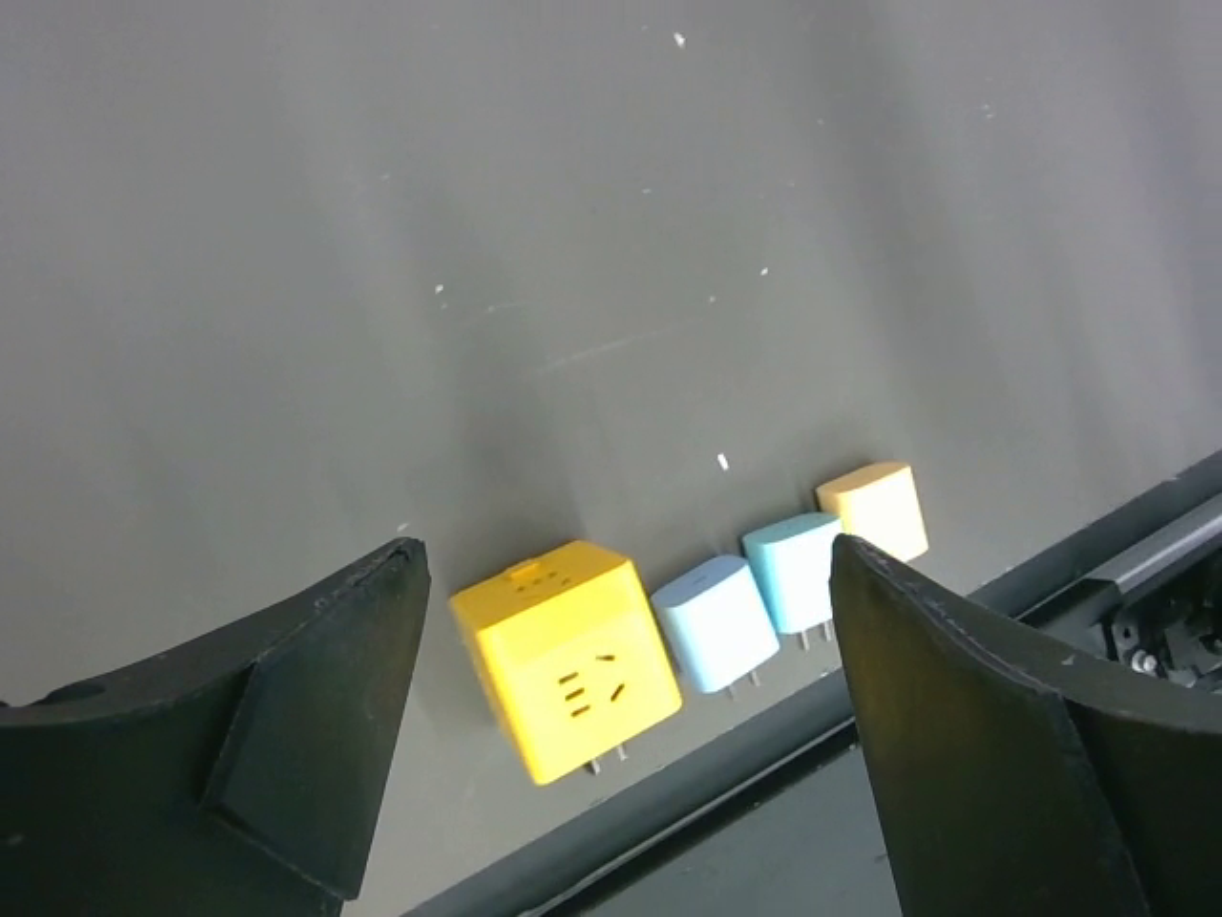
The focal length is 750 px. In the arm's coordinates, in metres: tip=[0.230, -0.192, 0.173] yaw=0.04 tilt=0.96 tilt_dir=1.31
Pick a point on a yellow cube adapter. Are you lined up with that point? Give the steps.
Yellow cube adapter: at (562, 639)
Spot straight below the gripper: (476, 518)
Offset right in the picture ≈ 0.019 m
Offset up in the picture ≈ -0.038 m
Picture right, in the arm's axes = (cos(yaw), sin(yaw)) = (cos(0.04), sin(0.04)) = (0.999, 0.040)
Picture up, in the arm's axes = (-sin(yaw), cos(yaw)) = (-0.040, 0.999)
Move = offset right × picture right + offset up × picture up = 0.019 × (0.999, 0.040) + (-0.038) × (-0.040, 0.999) = (0.021, -0.037) m
Target = tip + move = (0.230, -0.192) + (0.021, -0.037) = (0.251, -0.229) m
Distance to move = √(0.021² + (-0.037)²) = 0.043 m
Lined up (within 0.02 m)? 0.043 ≥ 0.02, so no
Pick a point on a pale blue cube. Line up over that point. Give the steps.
Pale blue cube: at (715, 621)
Spot straight below the gripper: (476, 518)
Offset right in the picture ≈ 0.094 m
Offset up in the picture ≈ -0.044 m
Picture right, in the arm's axes = (cos(yaw), sin(yaw)) = (cos(0.04), sin(0.04)) = (0.999, 0.040)
Picture up, in the arm's axes = (-sin(yaw), cos(yaw)) = (-0.040, 0.999)
Move = offset right × picture right + offset up × picture up = 0.094 × (0.999, 0.040) + (-0.044) × (-0.040, 0.999) = (0.096, -0.040) m
Target = tip + move = (0.230, -0.192) + (0.096, -0.040) = (0.326, -0.232) m
Distance to move = √(0.096² + (-0.040)²) = 0.104 m
Already lined up (within 0.02 m)? 0.104 ≥ 0.02, so no
